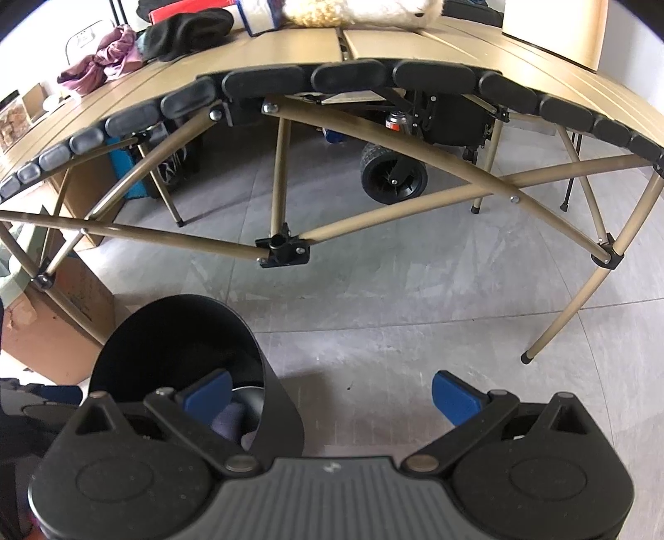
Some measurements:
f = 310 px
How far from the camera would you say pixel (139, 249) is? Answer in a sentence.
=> The distance from the camera to pixel (139, 249) is 76.9 cm.
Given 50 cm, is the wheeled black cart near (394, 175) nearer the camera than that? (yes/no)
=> No.
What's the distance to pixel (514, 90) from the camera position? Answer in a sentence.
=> The camera is separated from pixel (514, 90) by 8.3 cm.
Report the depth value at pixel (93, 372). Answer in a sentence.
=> In camera coordinates, pixel (93, 372) has a depth of 26.3 cm.
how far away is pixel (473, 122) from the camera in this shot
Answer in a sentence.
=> The z-distance from the camera to pixel (473, 122) is 71.1 cm.
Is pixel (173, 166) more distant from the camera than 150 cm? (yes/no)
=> No.
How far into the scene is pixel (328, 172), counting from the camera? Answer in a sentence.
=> The image puts pixel (328, 172) at a depth of 87.9 cm.
